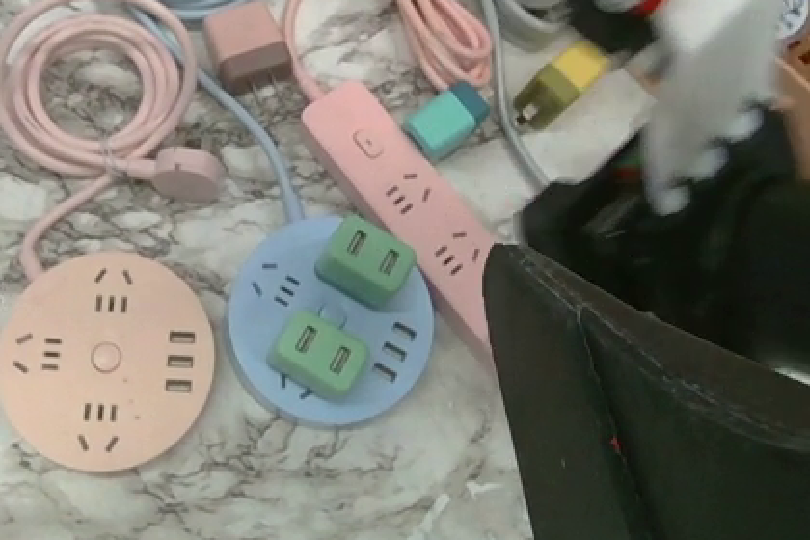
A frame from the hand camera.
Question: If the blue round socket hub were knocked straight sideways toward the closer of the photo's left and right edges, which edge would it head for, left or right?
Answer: Left

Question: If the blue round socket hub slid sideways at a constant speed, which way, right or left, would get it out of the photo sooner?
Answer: Left

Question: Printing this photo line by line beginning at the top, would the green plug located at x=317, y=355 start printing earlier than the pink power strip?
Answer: No

